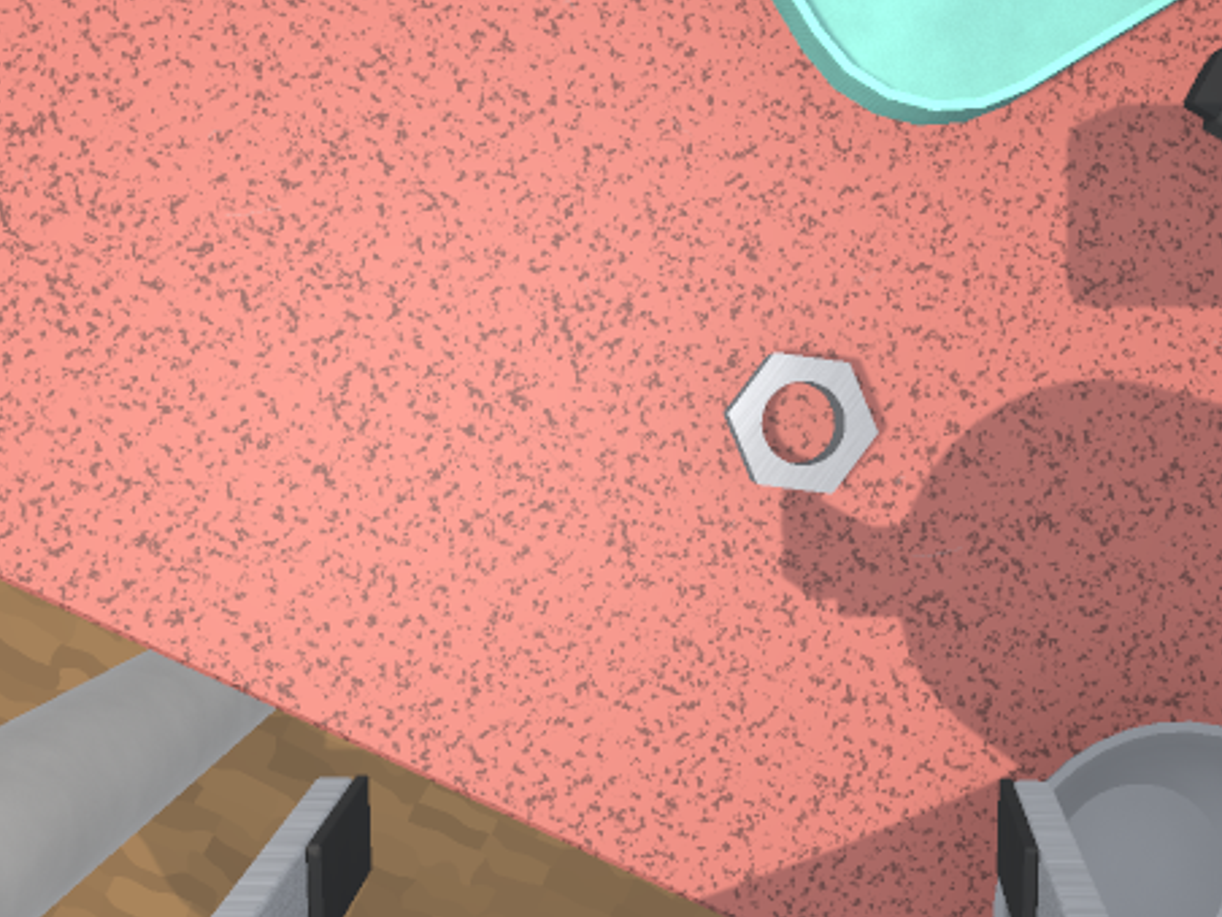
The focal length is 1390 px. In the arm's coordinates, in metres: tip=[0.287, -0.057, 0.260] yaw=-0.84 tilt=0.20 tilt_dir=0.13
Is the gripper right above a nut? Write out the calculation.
Nut: at (844, 431)
Going straight down, the gripper lands at: (640, 559)
Error right in the image ≈ 0.058 m
Error up in the image ≈ 0.039 m
Image right, in the arm's axes = (cos(yaw), sin(yaw)) = (cos(-0.84), sin(-0.84)) = (0.667, -0.745)
Image up, in the arm's axes = (-sin(yaw), cos(yaw)) = (0.745, 0.667)
Move = error right × image right + error up × image up = 0.058 × (0.667, -0.745) + 0.039 × (0.745, 0.667) = (0.068, -0.017) m
New position = tip + move = (0.287, -0.057) + (0.068, -0.017) = (0.355, -0.074) m
Length of the move = √(0.068² + (-0.017)²) = 0.070 m
Lined up (within 0.02 m)? 0.070 ≥ 0.02, so no
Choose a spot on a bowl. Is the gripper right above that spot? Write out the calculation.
Bowl: at (1204, 866)
Going straight down, the gripper lands at: (640, 559)
Error right in the image ≈ 0.174 m
Error up in the image ≈ -0.095 m
Image right, in the arm's axes = (cos(yaw), sin(yaw)) = (cos(-0.84), sin(-0.84)) = (0.667, -0.745)
Image up, in the arm's axes = (-sin(yaw), cos(yaw)) = (0.745, 0.667)
Move = error right × image right + error up × image up = 0.174 × (0.667, -0.745) + (-0.095) × (0.745, 0.667) = (0.045, -0.193) m
New position = tip + move = (0.287, -0.057) + (0.045, -0.193) = (0.332, -0.250) m
Length of the move = √(0.045² + (-0.193)²) = 0.198 m
Lined up (within 0.02 m)? 0.198 ≥ 0.02, so no
